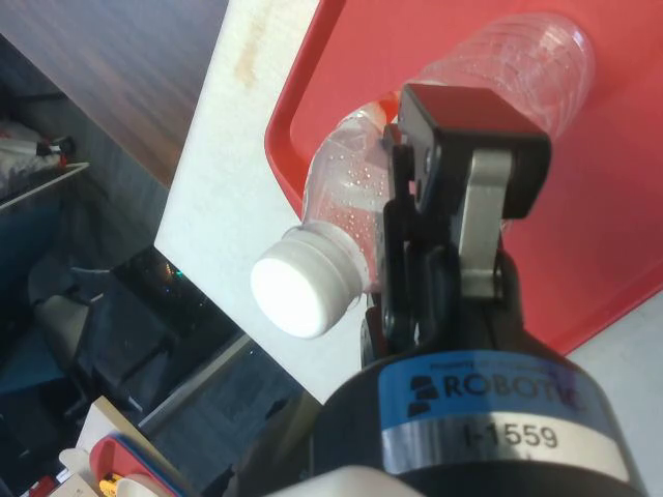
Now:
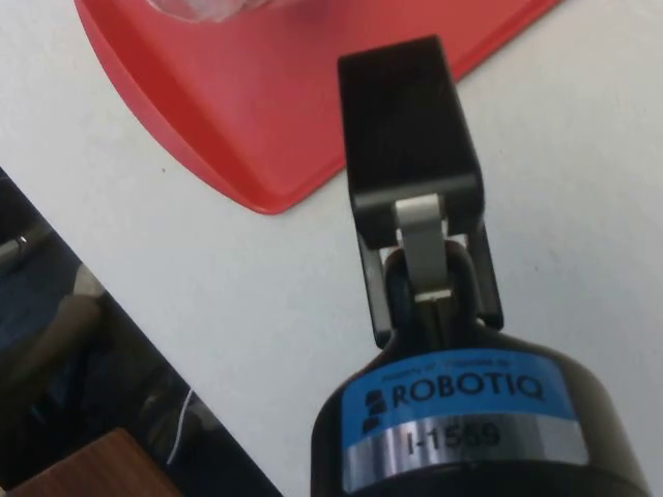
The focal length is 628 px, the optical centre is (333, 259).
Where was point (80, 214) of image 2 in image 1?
[314, 364]
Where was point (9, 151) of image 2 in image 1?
[242, 310]
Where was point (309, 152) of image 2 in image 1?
[556, 300]
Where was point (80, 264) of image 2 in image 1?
hidden
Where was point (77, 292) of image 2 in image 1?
hidden
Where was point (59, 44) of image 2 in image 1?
[269, 214]
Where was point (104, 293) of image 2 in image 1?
hidden
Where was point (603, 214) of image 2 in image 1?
out of view
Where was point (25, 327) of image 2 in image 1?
[282, 389]
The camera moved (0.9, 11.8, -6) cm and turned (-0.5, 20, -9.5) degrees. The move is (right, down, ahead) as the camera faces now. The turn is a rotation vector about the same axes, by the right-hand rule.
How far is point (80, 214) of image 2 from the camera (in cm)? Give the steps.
In image 1: (314, 364)
Lens distortion: small
Corrected for the turn = (314, 364) rotated by (0.5, -20, 9.5) degrees = (65, 342)
Parallax in y = 342 - 214 = 128 px
Pixels from centre = 342 - 259 = 83 px
Depth = (focal length · move down - pixels from centre · move ahead) / parallax = (628 · 11.8 - 83 · (-6)) / 128 = (7410.4 - (-498)) / 128 = 7908.4 / 128 = 61.8 cm
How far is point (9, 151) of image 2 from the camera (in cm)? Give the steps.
In image 1: (242, 310)
Lens distortion: small
Corrected for the turn = (242, 310) rotated by (0.5, -20, 9.5) degrees = (-11, 273)
Parallax in y = 273 - 151 = 122 px
Pixels from centre = 273 - 259 = 14 px
Depth = (focal length · move down - pixels from centre · move ahead) / parallax = (628 · 11.8 - 14 · (-6)) / 122 = (7410.4 - (-84)) / 122 = 7494.4 / 122 = 61.4 cm
